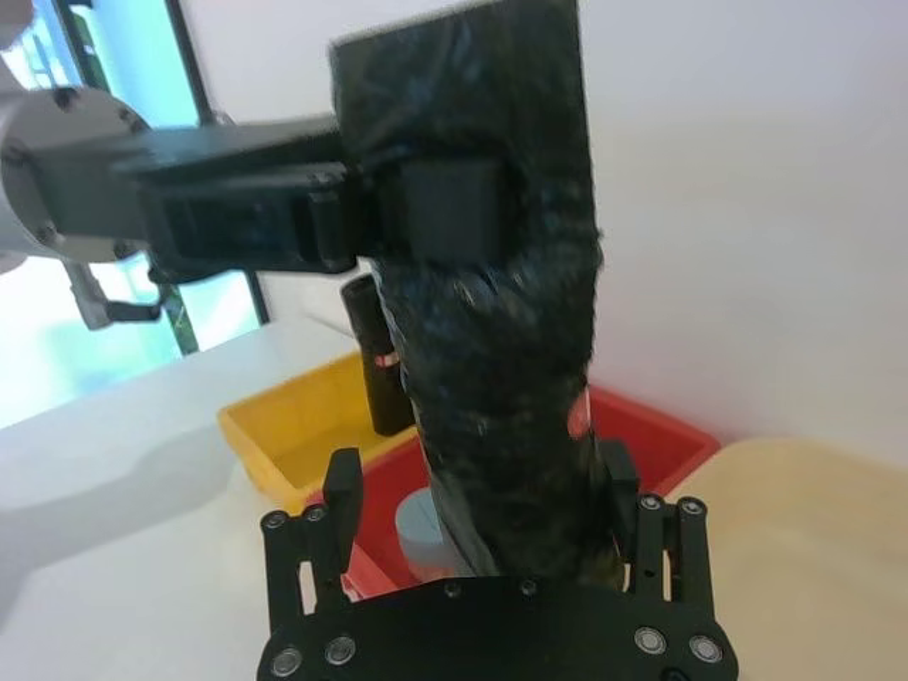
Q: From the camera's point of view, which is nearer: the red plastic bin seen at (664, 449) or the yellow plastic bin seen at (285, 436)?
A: The red plastic bin.
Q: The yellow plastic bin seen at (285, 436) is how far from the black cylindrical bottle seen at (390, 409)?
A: 11.1 centimetres.
